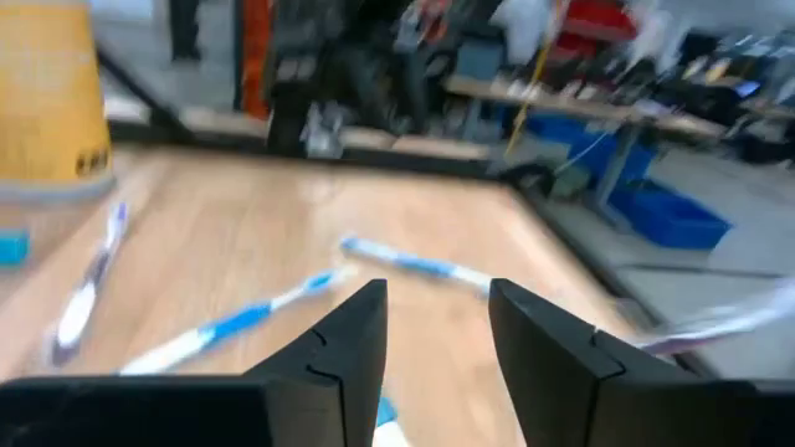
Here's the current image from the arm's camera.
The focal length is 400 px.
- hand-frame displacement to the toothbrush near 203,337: left by 15.1 cm / down by 11.9 cm / forward by 14.2 cm
